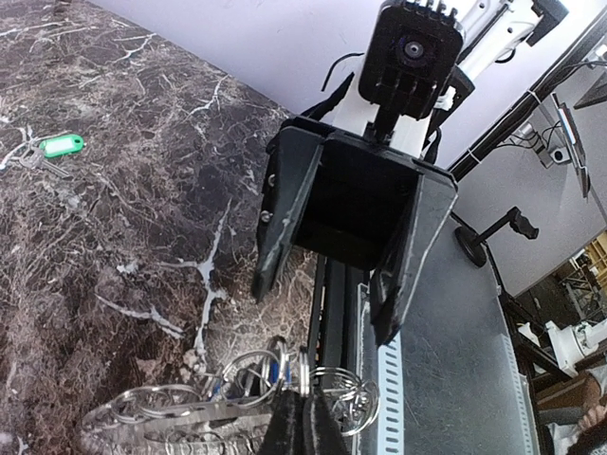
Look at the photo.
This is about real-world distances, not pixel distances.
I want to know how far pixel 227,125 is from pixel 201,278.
roughly 25.4 cm
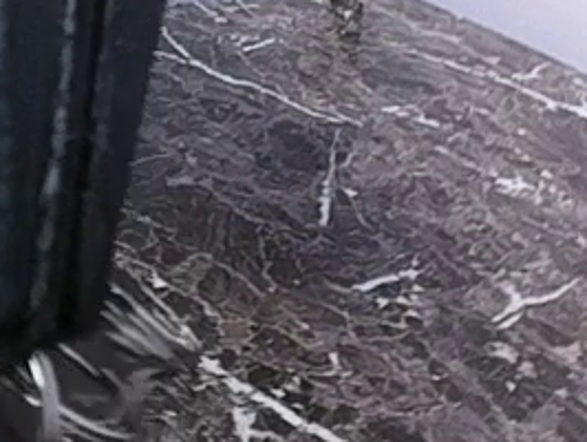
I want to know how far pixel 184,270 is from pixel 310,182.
roughly 11.4 cm
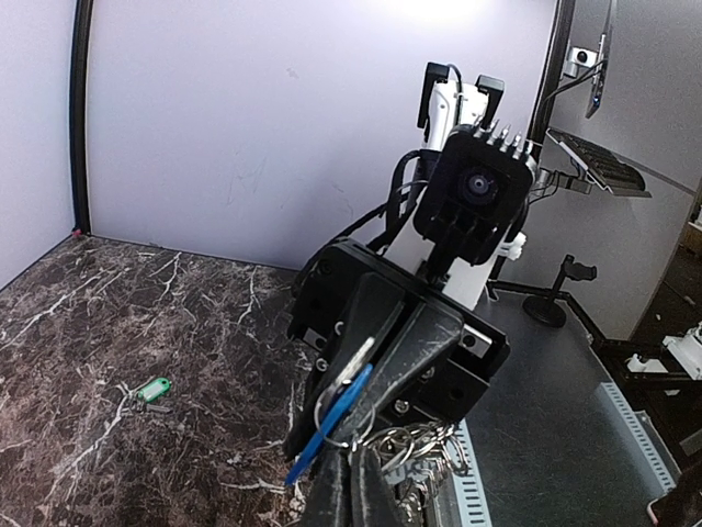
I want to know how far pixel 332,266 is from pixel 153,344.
roughly 45.6 cm
